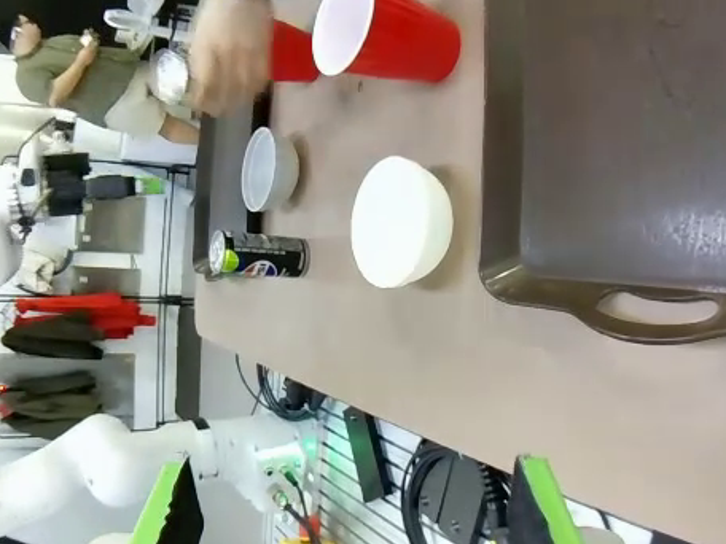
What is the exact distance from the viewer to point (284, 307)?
2.544 ft

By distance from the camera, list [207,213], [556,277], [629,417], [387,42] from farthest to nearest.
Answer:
[207,213]
[387,42]
[556,277]
[629,417]

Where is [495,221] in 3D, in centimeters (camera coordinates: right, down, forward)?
(9.9, -3.8, 42.3)

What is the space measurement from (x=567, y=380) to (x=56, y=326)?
360.4 centimetres

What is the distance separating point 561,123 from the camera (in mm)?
391

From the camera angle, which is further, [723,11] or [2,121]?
[2,121]

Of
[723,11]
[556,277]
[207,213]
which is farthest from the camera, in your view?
[207,213]

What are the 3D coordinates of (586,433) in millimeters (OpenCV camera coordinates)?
(153, 108, 362)

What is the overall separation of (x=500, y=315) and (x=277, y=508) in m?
0.699

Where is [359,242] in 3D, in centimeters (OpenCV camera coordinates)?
(-0.4, -2.7, 52.4)

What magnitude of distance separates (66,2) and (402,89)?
123.57 inches

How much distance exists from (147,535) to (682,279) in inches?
12.49

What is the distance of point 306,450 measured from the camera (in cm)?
96.8

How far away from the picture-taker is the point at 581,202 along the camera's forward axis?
0.376 metres

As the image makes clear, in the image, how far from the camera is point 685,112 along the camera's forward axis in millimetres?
306

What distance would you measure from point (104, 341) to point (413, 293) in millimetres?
3541

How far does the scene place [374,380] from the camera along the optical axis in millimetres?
584

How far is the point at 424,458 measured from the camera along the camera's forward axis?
0.698 m

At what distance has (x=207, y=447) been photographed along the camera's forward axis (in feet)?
3.017

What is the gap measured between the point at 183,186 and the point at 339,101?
324.6 centimetres

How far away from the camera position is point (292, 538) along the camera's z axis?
98.4cm

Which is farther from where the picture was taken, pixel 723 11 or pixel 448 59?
pixel 448 59
